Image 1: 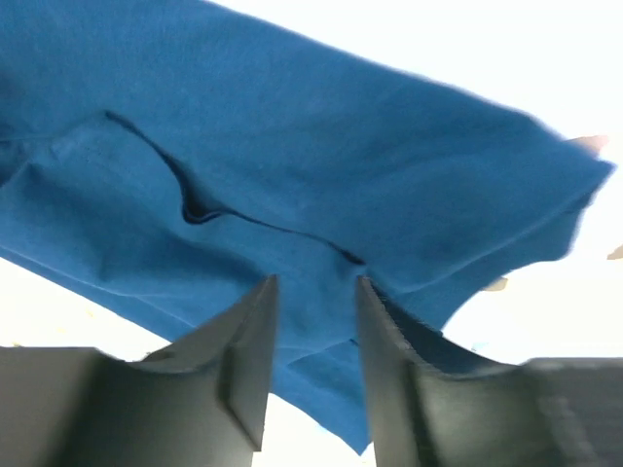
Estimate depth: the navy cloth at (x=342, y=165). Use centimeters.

around 15.2 centimeters

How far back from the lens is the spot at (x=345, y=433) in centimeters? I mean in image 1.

around 24.3 centimeters

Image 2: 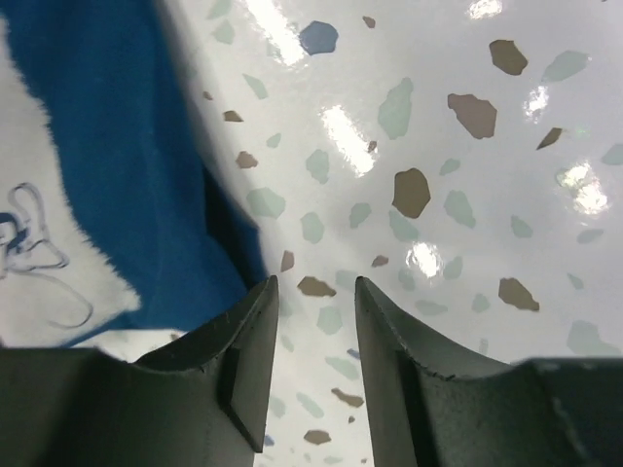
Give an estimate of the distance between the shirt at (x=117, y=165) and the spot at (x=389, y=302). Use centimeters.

around 13.6 centimeters

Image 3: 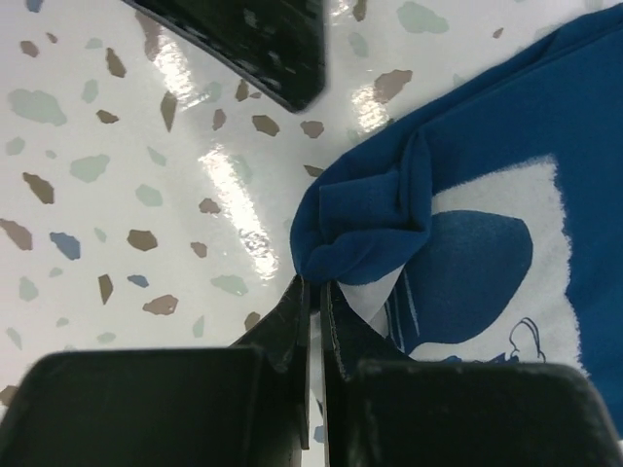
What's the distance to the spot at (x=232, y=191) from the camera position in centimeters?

around 19.7 centimeters

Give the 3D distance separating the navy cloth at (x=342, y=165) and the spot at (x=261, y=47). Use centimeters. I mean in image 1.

around 5.2 centimeters

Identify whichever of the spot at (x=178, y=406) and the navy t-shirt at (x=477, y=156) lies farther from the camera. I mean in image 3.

the navy t-shirt at (x=477, y=156)

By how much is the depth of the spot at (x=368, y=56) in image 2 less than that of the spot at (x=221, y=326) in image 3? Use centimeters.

7.7 centimeters

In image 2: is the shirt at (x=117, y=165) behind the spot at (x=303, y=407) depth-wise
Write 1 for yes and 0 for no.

0

